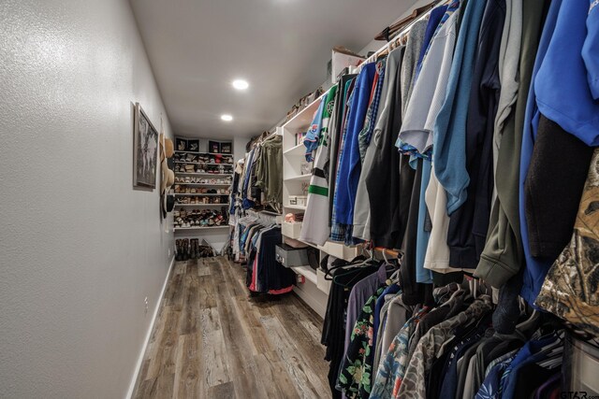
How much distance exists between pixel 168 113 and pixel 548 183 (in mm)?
4320

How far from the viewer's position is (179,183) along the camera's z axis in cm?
505

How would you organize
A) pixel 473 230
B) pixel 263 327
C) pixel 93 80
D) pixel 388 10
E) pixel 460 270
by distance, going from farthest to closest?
pixel 263 327, pixel 388 10, pixel 93 80, pixel 460 270, pixel 473 230

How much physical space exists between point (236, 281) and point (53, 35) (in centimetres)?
327

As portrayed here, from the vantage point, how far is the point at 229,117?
13.0 ft

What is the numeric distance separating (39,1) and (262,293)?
2.90 m

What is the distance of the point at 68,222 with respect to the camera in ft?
2.63

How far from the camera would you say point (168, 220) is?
3.75 metres

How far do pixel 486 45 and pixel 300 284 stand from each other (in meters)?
2.70

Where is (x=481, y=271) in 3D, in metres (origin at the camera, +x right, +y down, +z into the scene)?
(0.37, 0.15, 0.51)

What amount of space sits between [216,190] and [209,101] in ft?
8.36

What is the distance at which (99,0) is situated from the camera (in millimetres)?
1097

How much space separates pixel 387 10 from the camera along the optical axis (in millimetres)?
1716

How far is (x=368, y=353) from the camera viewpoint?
1.04 m

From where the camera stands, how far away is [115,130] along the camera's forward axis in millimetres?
1279

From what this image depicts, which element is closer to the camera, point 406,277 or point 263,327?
point 406,277

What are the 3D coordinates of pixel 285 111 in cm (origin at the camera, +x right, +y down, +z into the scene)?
(-20, -132, 371)

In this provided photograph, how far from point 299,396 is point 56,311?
1.36 metres

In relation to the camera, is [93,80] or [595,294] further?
[93,80]

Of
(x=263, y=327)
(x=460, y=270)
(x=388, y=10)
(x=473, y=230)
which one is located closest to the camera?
(x=473, y=230)

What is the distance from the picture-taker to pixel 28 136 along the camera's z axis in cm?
62

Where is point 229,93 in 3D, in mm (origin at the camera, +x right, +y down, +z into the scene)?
(-856, -1298, 3039)

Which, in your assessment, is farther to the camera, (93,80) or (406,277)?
(93,80)
